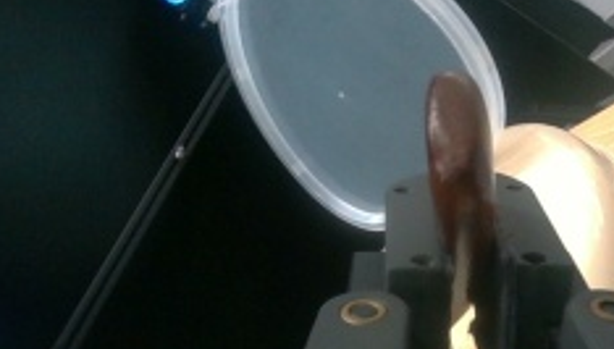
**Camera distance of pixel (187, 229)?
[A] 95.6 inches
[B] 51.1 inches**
B

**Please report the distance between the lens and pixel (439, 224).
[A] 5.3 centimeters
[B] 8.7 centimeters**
B

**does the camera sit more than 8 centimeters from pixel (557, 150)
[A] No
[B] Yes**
B

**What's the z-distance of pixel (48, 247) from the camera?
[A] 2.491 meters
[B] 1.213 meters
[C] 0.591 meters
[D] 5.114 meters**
B

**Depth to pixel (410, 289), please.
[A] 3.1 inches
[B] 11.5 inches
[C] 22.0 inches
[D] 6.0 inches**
A

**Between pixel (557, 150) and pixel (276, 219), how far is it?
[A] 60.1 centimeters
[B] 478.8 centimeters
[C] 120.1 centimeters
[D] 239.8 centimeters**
C

